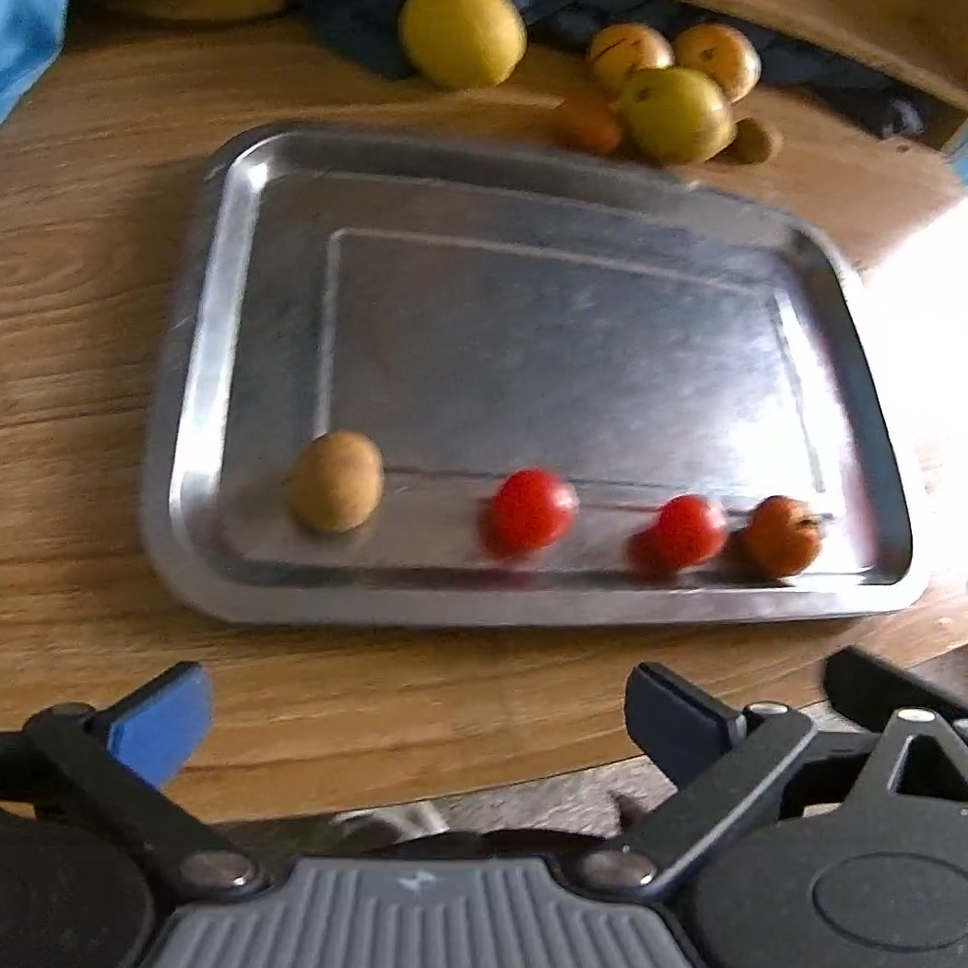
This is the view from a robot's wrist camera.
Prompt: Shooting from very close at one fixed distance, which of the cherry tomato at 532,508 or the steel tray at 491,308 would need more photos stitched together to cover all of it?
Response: the steel tray

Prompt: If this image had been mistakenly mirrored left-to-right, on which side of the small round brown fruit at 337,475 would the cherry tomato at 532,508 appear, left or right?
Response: left

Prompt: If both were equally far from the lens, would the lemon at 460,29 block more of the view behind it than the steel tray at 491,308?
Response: no

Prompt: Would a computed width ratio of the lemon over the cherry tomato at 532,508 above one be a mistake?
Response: no

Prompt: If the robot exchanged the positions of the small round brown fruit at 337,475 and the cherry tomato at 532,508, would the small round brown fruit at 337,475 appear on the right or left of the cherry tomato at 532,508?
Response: right

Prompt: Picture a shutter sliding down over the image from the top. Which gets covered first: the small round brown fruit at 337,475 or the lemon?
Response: the lemon

